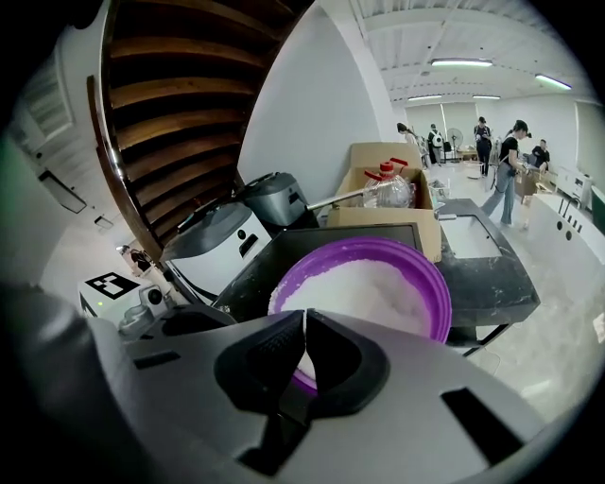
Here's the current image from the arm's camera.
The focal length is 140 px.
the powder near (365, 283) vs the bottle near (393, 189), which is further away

The bottle lies farther out.

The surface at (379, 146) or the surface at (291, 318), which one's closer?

The surface at (291, 318) is closer.

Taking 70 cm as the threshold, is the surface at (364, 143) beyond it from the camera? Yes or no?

yes

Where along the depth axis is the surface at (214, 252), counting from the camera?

Maybe 56.2 cm.

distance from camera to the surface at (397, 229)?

It's about 40.6 cm away.

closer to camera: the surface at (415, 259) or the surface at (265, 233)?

Pretty sure it's the surface at (415, 259).

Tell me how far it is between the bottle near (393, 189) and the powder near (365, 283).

Approximately 60.0 cm.

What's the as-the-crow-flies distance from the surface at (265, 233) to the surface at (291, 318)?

Around 82.9 cm, point to point.

